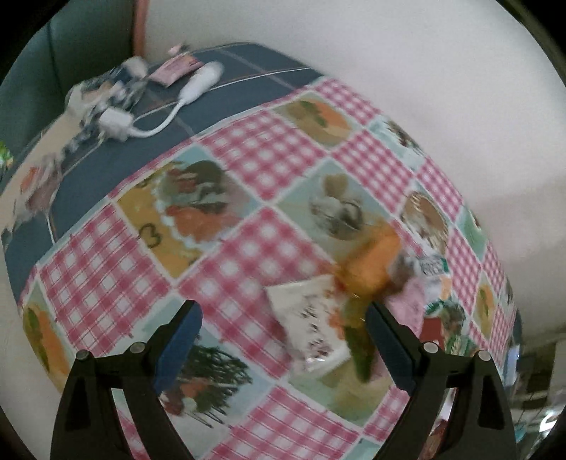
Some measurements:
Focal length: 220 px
From where the picture was taken, the surface at (406, 230) is about 27.1cm away.
From where the picture was taken, the surface at (304, 423) is about 15.3cm away.
From where the picture was taken, the surface at (202, 371) is about 15.1cm away.
From where the picture was taken, the surface at (380, 283) is about 18.4cm away.
From where the picture was taken, the surface at (427, 115) is about 31.3cm away.
